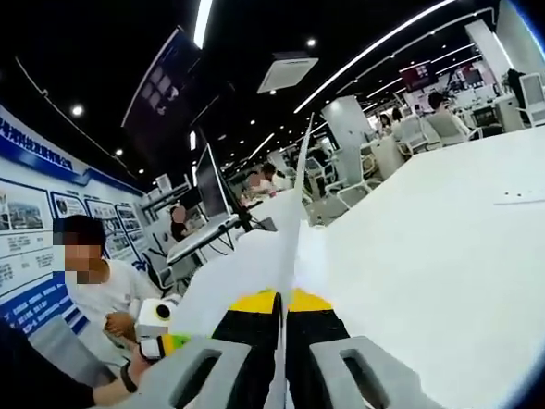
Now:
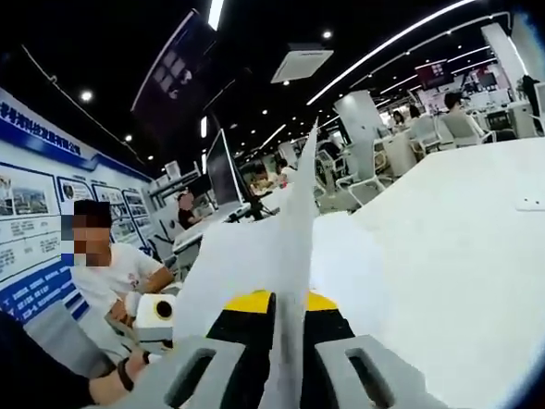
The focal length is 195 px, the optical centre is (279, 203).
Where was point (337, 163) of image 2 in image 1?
[326, 169]
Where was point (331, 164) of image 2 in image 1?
[320, 171]
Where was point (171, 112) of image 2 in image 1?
[160, 127]
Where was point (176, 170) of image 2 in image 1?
[167, 183]
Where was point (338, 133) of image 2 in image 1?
[326, 140]
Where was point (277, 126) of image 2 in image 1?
[265, 135]
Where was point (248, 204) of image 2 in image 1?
[236, 216]
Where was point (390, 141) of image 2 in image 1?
[377, 144]
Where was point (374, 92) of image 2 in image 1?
[360, 96]
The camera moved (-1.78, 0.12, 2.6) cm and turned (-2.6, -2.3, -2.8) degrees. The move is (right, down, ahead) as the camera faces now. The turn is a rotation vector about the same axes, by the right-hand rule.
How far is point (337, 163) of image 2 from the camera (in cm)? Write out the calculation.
Same point in image 1: (326, 169)
Lens distortion: small
With the camera's turn undone = (326, 169) rotated by (2.6, 2.3, 2.8) degrees = (337, 162)
Disparity in y = 162 - 163 = -1 px, too small to triangulate
Depth ≈ 407.4 cm
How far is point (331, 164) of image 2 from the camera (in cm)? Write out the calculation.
Same point in image 1: (320, 171)
Lens distortion: small
With the camera's turn undone = (320, 171) rotated by (2.6, 2.3, 2.8) degrees = (330, 164)
Disparity in x = 330 - 331 = -1 px, too small to triangulate
Depth ≈ 389.7 cm
